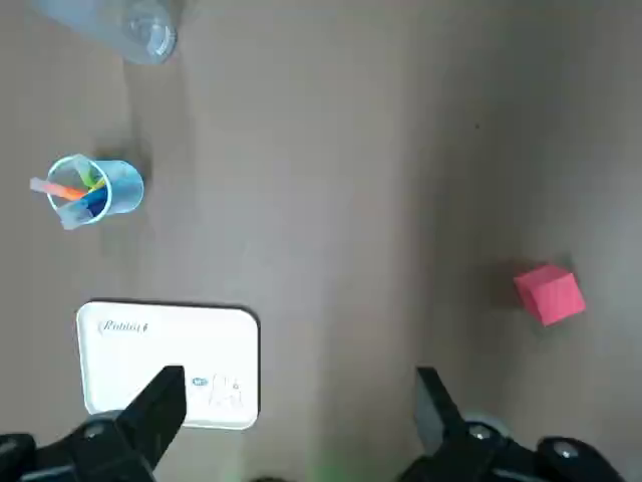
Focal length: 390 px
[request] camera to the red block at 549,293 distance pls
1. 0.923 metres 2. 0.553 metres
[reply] 2
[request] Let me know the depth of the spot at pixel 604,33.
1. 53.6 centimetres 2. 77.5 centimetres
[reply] 1
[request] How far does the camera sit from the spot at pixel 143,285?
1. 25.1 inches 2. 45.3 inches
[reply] 1
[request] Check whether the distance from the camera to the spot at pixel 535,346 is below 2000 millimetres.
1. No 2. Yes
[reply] 2
